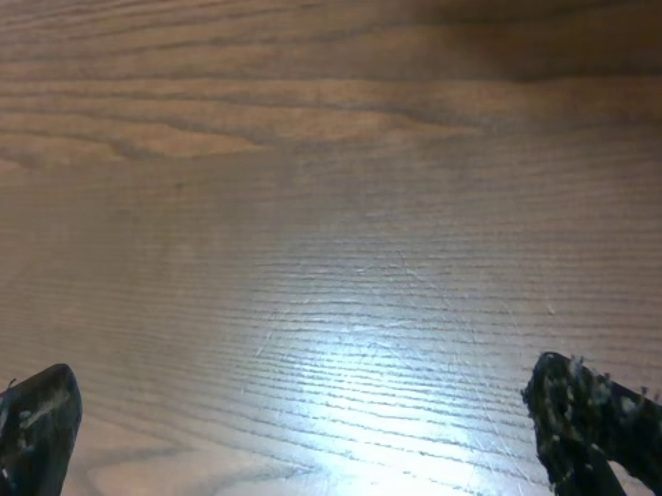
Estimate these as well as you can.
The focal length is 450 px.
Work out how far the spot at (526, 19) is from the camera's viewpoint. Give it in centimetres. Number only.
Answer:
19.8
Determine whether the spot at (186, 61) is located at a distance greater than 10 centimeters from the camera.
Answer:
Yes
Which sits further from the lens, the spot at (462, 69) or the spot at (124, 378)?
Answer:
spot at (124, 378)
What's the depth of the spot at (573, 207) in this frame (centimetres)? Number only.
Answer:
20.2
